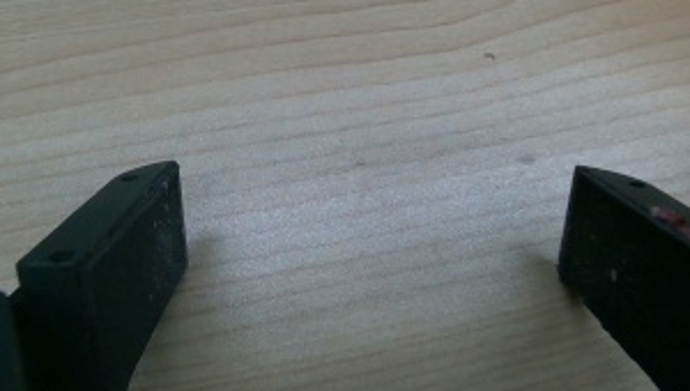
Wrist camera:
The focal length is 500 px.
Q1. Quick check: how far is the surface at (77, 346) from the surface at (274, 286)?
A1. 0.045 meters

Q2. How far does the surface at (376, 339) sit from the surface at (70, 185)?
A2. 0.074 meters

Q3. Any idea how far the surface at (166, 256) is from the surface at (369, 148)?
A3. 0.053 meters

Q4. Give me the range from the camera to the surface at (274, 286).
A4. 0.102 meters

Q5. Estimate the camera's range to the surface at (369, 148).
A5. 0.116 meters

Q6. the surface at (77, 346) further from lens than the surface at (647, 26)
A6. No

